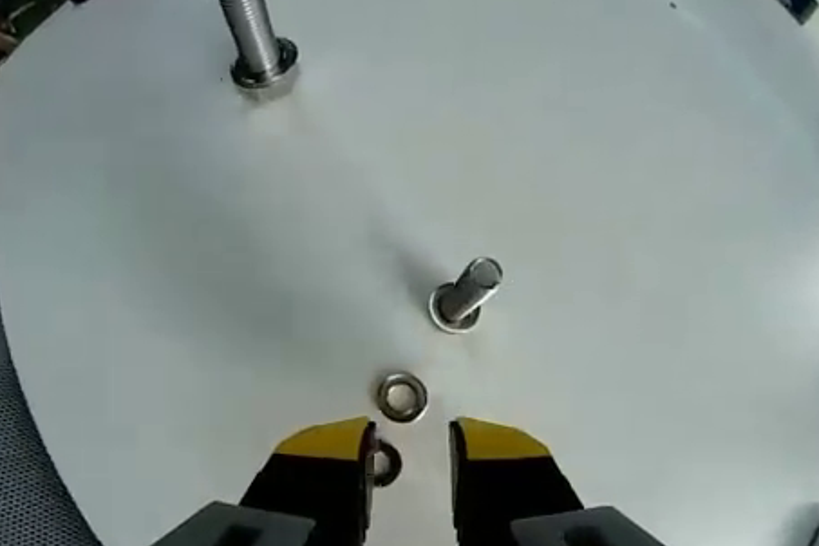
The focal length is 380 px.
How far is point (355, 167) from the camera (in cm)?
16.4
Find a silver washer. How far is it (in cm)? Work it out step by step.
Location: (400, 378)
Edge pixels: (376, 397), (427, 397)
Size in pixels = 427 − 376 = 51 px
Real size ≈ 1.9 cm
Depth = focal length × real size ÷ size in pixels = 380 × 1.9 ÷ 51 = 14.2 cm
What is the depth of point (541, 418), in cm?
13.3
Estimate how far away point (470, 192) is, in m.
0.161
